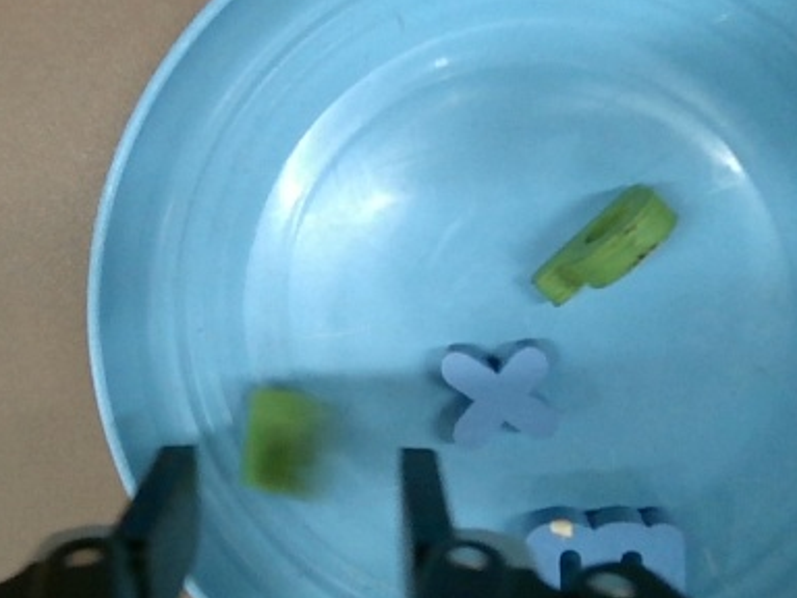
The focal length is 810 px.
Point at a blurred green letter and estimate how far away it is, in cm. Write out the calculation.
Pixel: (281, 441)
Endpoints: (276, 492), (288, 389)
Size in the image = √((288 - 276)² + (492 - 389)²) = 104 px
True size ≈ 2.5 cm
Distance = focal length × true size / size in the image = 810 × 2.5 / 104 = 19.5 cm
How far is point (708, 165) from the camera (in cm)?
18.2
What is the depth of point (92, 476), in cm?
21.7
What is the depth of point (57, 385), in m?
0.216
